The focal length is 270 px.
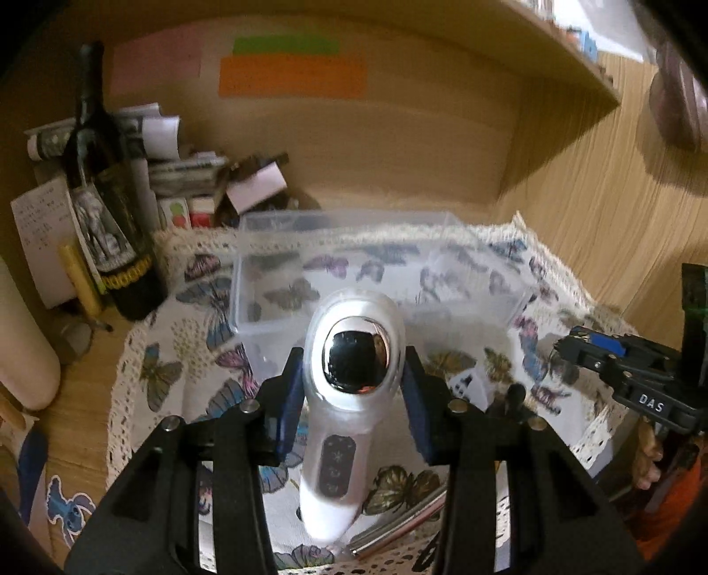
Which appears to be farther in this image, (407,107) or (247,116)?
(407,107)

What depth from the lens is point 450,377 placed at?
22.3 centimetres

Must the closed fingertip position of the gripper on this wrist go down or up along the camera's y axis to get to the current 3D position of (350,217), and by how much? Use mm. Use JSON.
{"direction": "up", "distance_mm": 110}

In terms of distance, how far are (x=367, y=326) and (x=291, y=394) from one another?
39 millimetres

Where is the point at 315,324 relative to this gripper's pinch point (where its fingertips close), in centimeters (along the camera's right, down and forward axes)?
(-1.6, -1.9, -2.0)

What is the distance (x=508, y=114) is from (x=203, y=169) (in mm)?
514

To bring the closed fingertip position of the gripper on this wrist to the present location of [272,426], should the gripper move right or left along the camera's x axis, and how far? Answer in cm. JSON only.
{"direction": "left", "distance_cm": 2.4}

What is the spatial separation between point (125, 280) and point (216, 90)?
0.264 m

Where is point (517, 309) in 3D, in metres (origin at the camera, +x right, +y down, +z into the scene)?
(0.160, 0.023, 0.231)

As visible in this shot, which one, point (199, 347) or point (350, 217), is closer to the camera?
point (199, 347)

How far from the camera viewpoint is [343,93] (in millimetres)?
312

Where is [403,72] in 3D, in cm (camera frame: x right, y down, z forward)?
(7.3, -31.5, 30.6)

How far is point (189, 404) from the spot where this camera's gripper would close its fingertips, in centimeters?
14.3

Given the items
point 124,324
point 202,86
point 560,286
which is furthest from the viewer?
point 560,286

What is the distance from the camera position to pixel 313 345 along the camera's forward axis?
10.3cm

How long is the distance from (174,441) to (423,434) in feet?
0.242

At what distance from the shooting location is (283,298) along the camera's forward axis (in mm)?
275

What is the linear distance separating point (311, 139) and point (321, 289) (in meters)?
0.222

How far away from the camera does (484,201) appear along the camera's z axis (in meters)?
0.497

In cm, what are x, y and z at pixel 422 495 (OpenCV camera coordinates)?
(4.7, 14.3, 14.1)

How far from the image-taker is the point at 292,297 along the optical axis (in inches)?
10.96

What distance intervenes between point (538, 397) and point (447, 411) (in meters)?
0.217

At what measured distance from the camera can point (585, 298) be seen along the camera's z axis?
1.038ft

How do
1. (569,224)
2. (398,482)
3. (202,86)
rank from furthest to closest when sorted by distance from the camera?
(569,224) > (202,86) > (398,482)

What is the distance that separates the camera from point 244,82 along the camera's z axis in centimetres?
26.2

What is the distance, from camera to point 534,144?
1.204 feet

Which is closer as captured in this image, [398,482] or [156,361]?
[398,482]
